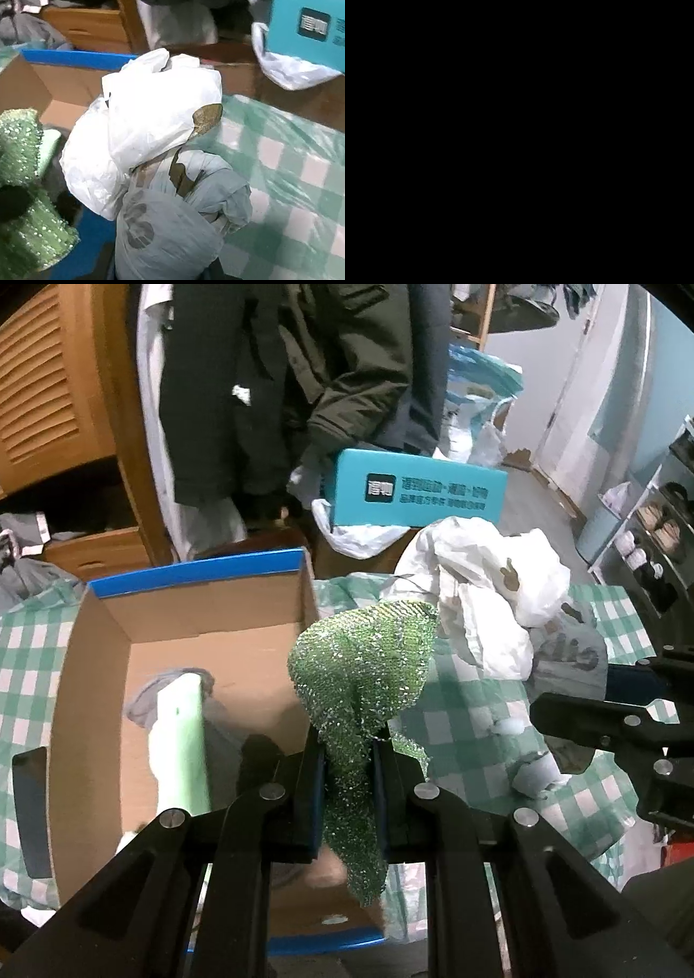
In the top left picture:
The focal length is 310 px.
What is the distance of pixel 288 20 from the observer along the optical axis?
1.505 feet

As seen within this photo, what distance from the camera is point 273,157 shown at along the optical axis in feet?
1.124

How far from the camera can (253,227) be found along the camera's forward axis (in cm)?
30.7

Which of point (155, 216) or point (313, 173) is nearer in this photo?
point (155, 216)

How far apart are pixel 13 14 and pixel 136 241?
1.099 meters

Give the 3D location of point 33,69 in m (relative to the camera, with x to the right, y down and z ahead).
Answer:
(-0.201, -0.108, 0.410)

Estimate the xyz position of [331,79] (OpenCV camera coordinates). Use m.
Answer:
(0.276, -0.113, 0.477)

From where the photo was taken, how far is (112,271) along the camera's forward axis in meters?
0.094

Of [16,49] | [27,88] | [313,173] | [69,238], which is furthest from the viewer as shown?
[16,49]

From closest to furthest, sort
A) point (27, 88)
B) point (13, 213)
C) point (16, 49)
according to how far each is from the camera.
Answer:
point (13, 213) → point (27, 88) → point (16, 49)

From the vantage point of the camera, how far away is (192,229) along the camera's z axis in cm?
9.1

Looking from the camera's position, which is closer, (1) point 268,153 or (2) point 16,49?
(1) point 268,153

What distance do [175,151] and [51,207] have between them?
9.7cm

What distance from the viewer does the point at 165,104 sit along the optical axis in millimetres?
104

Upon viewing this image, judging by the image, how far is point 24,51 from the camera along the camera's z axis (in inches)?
14.87

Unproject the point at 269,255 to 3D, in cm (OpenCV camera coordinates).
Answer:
(10.3, 11.8, 29.2)

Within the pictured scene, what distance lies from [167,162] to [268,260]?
24.2cm

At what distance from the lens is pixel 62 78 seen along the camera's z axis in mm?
400

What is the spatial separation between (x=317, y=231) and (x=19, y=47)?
2.266ft

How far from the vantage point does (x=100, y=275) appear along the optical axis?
88 millimetres

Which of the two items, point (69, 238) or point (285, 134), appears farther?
point (285, 134)

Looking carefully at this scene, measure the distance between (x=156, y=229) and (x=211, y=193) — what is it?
21 mm

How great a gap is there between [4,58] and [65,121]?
0.262 metres
